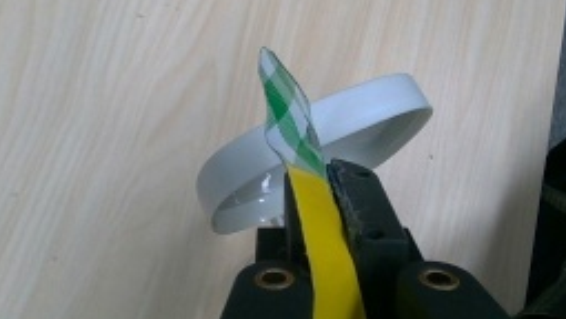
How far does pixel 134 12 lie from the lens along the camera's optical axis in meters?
0.318

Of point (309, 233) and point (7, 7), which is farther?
point (7, 7)

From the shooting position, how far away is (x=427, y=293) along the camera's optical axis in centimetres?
6.8

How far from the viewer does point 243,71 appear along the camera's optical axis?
319mm

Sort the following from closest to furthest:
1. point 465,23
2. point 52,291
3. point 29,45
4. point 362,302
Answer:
point 362,302 < point 52,291 < point 29,45 < point 465,23

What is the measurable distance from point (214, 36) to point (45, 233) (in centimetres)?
16.1

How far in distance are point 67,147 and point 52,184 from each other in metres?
0.024

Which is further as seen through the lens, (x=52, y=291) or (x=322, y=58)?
(x=322, y=58)

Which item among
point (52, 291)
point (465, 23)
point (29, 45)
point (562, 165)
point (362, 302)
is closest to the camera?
point (362, 302)

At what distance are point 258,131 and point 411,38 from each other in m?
0.272

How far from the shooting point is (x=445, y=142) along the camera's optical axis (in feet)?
1.070

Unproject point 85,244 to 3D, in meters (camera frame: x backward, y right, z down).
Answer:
(-0.278, -0.114, 0.050)

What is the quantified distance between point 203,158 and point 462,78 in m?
0.190

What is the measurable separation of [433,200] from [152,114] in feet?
0.621

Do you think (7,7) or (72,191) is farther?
(7,7)

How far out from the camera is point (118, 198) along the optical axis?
0.287 m

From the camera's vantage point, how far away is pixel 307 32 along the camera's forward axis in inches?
13.10

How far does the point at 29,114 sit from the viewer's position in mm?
293

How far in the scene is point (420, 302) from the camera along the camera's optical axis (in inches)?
2.60

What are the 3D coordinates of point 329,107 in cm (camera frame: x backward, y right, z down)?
(-11.1, 1.1, -1.2)

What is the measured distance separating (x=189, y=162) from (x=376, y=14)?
6.64 inches

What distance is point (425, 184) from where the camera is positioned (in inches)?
12.43

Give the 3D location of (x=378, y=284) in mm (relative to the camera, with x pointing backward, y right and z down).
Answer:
(-79, 16, 21)
